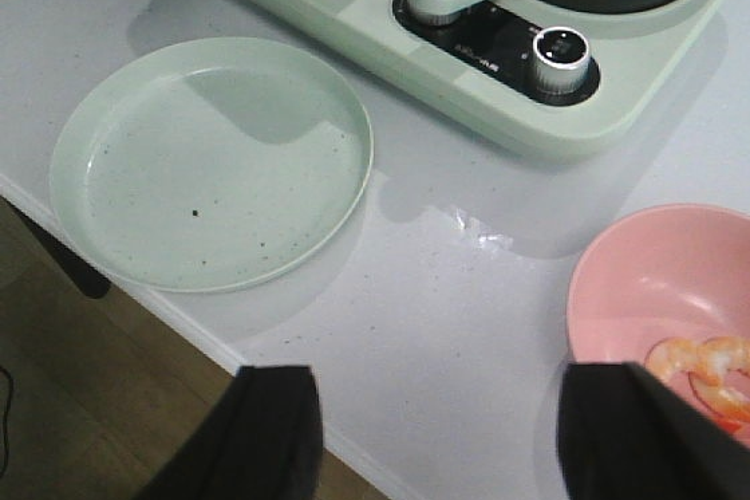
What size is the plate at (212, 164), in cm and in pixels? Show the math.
Actual size ≈ 18.2 cm
Edge pixels: (51, 164), (370, 164)
Size in the image = 370 - 51 = 319 px
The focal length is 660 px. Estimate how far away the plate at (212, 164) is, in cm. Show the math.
Distance from the camera = focal length · actual size / size in the image = 660 · 18.2 / 319 = 37.7 cm
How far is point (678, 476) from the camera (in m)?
0.083
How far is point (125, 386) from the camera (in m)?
1.130
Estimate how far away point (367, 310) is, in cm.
36.2
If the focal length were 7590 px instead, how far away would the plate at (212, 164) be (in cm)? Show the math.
Distance from the camera = focal length · actual size / size in the image = 7590 · 18.2 / 319 = 433.0 cm
